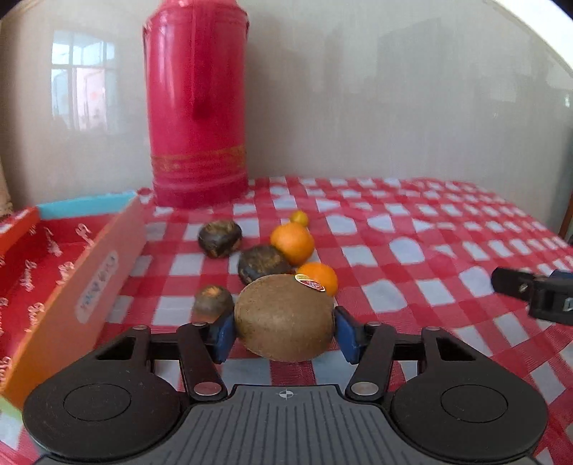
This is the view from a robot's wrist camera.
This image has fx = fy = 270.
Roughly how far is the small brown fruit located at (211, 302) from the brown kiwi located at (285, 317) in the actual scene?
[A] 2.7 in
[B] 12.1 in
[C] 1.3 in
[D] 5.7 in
A
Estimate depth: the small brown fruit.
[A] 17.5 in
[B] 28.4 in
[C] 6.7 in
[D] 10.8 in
C
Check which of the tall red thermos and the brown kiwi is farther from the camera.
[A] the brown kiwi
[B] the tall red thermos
B
